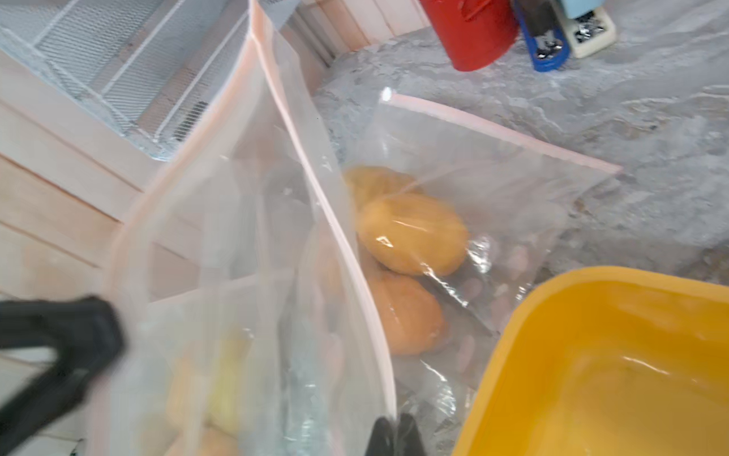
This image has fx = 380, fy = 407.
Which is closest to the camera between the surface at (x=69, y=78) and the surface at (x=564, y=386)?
the surface at (x=564, y=386)
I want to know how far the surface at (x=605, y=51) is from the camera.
0.351 m or so.
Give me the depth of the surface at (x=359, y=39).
About 0.724 m.
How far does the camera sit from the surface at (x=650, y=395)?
It's 0.205 m away.
